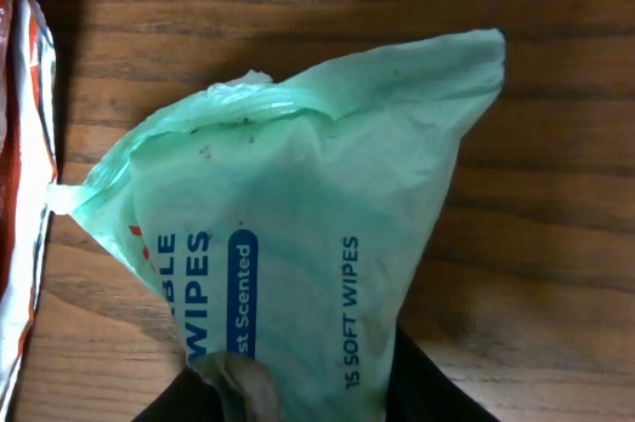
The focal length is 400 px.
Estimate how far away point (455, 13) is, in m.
0.08
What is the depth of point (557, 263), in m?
0.09
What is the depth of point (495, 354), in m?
0.09
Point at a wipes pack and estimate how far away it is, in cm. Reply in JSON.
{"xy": [261, 199], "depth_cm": 6.9}
